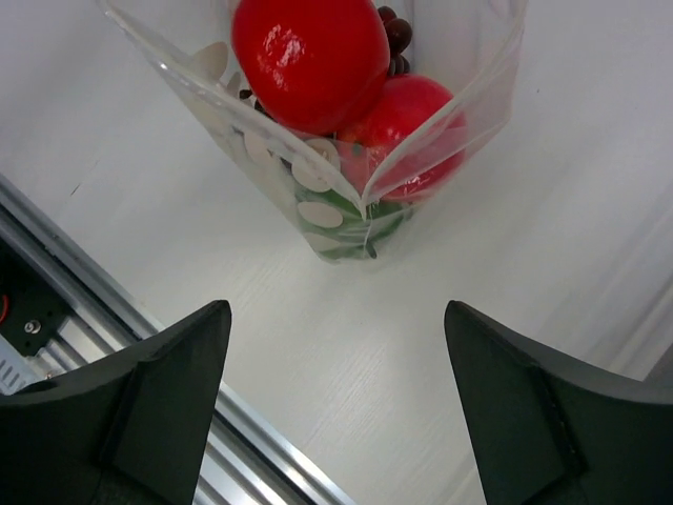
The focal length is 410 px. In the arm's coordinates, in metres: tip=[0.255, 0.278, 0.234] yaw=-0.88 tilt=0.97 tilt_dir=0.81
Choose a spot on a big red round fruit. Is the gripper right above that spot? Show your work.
Big red round fruit: pixel (313, 58)
Spot straight below the gripper: (384, 301)
Error right in the picture ≈ -0.012 m
Error up in the picture ≈ 0.108 m
Picture right, in the arm's axes = (cos(yaw), sin(yaw)) = (cos(-0.88), sin(-0.88)) = (0.637, -0.771)
Picture up, in the arm's axes = (-sin(yaw), cos(yaw)) = (0.771, 0.637)
Move = error right * picture right + error up * picture up = -0.012 * (0.637, -0.771) + 0.108 * (0.771, 0.637) = (0.076, 0.078) m
New position = tip + move = (0.255, 0.278) + (0.076, 0.078) = (0.331, 0.356) m
Length of the move = sqrt(0.076^2 + 0.078^2) = 0.109 m
Lined up (within 0.02 m)? 0.109 >= 0.02, so no
